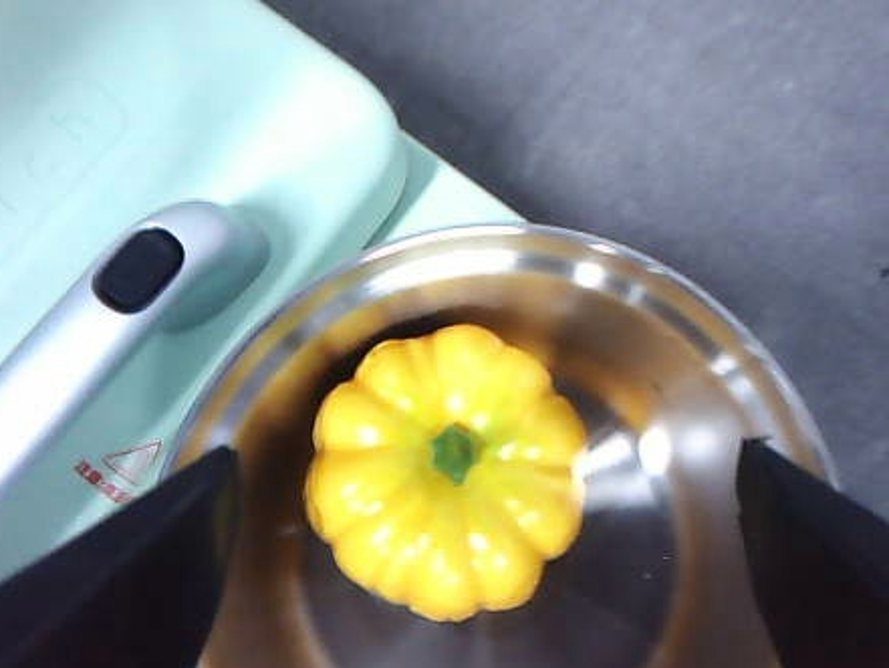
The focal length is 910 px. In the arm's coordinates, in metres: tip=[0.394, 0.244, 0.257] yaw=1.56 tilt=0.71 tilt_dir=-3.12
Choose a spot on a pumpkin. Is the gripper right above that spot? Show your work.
Pumpkin: at (446, 467)
Going straight down, the gripper lands at: (496, 525)
Gap right in the picture ≈ -0.012 m
Gap up in the picture ≈ 0.015 m
Picture right, in the arm's axes = (cos(yaw), sin(yaw)) = (cos(1.56), sin(1.56)) = (0.011, 1.000)
Picture up, in the arm's axes = (-sin(yaw), cos(yaw)) = (-1.000, 0.011)
Move = gap right × picture right + gap up × picture up = -0.012 × (0.011, 1.000) + 0.015 × (-1.000, 0.011) = (-0.015, -0.012) m
Target = tip + move = (0.394, 0.244) + (-0.015, -0.012) = (0.379, 0.232) m
Length of the move = √((-0.015)² + (-0.012)²) = 0.019 m
Lined up (within 0.02 m)? 0.019 < 0.02, so yes
